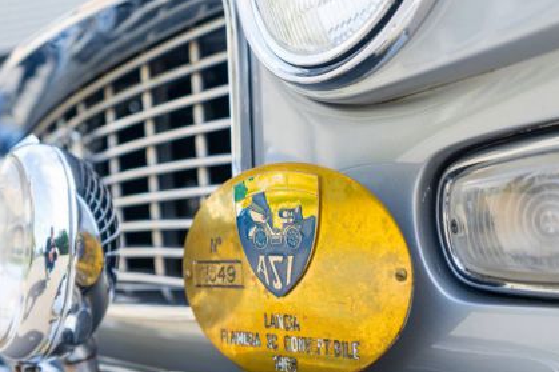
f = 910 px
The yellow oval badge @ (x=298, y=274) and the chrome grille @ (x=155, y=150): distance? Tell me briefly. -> I'd say 221mm.
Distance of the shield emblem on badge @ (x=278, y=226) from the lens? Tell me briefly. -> Maybe 468mm.
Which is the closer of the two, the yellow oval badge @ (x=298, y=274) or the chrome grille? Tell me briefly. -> the yellow oval badge
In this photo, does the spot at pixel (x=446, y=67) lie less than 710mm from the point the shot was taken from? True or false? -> true
